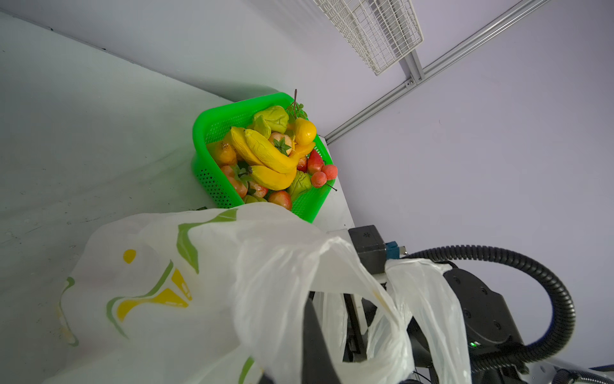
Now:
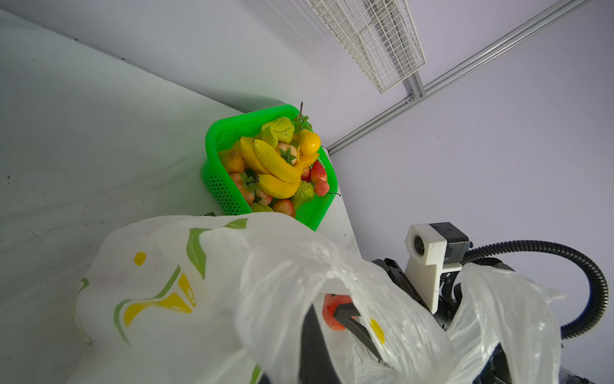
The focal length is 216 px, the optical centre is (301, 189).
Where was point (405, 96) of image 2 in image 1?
[404, 79]
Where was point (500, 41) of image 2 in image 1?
[503, 16]
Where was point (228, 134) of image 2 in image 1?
[217, 124]
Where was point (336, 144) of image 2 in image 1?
[334, 132]
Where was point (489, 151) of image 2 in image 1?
[491, 133]
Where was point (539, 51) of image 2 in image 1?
[544, 25]
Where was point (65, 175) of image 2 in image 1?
[45, 173]
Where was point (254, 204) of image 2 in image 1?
[247, 197]
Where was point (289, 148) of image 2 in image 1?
[283, 138]
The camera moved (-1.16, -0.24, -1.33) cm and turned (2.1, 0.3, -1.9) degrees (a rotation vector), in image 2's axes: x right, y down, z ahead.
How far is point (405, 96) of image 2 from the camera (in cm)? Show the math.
In image 1: (404, 79)
Lens distortion: small, but non-square pixels can throw off triangulation
Estimated depth ≈ 78.4 cm
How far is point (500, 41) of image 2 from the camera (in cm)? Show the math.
In image 1: (503, 16)
Lens distortion: small, but non-square pixels can throw off triangulation
Estimated depth ≈ 63.9 cm
